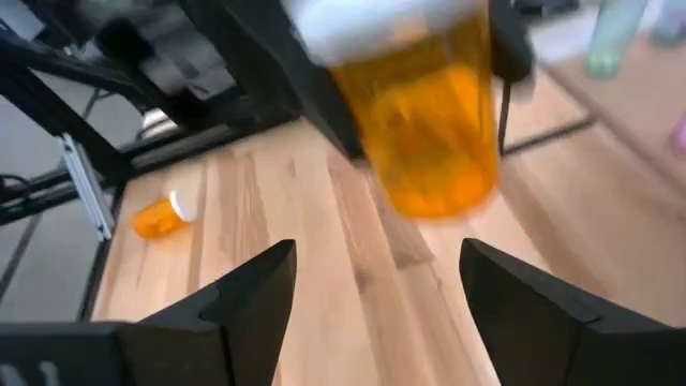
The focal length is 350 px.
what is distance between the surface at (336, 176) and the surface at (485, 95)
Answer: Approximately 35.9 centimetres.
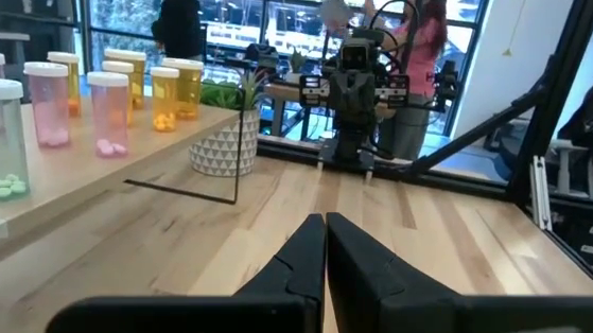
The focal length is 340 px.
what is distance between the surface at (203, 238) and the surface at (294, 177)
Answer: Approximately 28.0 centimetres.
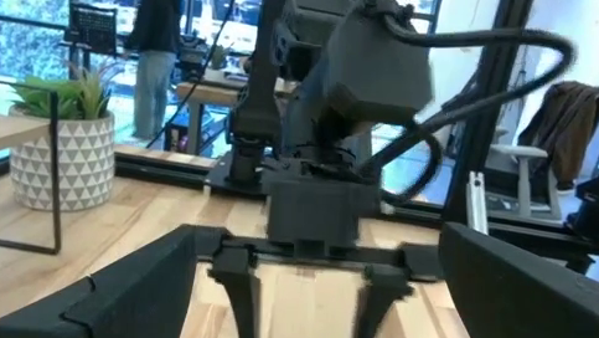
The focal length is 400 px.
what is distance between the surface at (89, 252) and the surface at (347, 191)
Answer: Approximately 35.8 centimetres.
